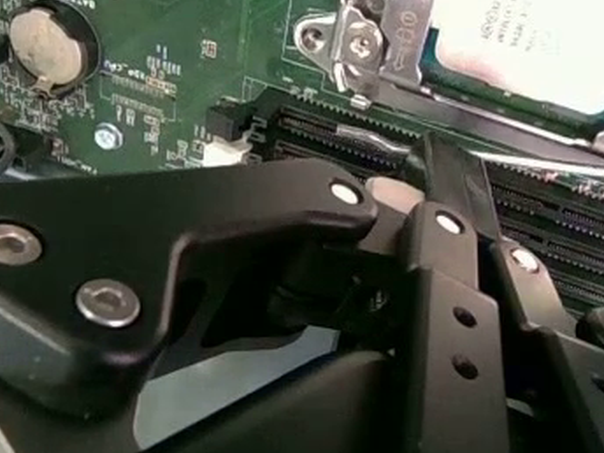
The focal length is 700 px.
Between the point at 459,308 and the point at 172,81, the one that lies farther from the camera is the point at 172,81.
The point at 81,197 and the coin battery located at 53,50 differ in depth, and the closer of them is the point at 81,197.
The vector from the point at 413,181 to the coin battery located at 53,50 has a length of 10.2 cm.
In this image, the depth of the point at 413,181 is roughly 14.2 cm.
